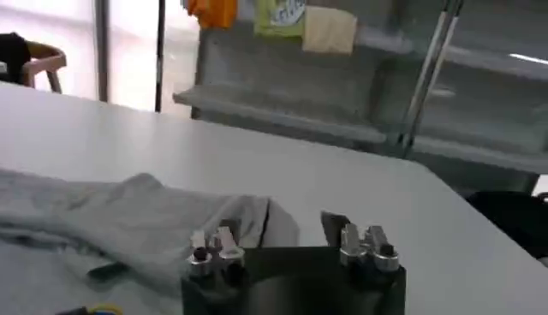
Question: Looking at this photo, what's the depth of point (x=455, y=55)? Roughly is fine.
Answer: Estimated at 1066mm.

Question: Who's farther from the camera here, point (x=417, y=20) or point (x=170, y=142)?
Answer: Point (x=417, y=20) is further.

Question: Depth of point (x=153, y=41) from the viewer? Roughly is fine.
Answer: 1669mm.

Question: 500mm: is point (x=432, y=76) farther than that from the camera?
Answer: Yes.

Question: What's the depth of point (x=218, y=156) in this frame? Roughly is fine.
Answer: Approximately 486mm.

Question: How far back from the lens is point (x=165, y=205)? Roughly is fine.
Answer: That's 315mm.

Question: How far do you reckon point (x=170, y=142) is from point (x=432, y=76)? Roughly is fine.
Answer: ~917mm

